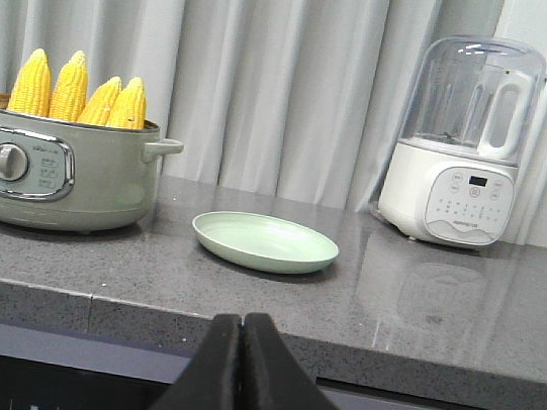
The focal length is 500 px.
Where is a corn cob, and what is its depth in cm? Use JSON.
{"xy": [29, 95], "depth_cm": 67.0}
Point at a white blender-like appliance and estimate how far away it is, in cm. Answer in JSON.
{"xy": [448, 191], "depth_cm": 86.2}
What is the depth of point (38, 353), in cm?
49.4
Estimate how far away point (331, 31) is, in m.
1.01
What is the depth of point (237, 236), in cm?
70.6
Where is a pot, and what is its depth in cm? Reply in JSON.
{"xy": [27, 171], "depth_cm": 53.9}
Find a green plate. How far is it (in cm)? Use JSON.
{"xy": [257, 241], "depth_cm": 70.4}
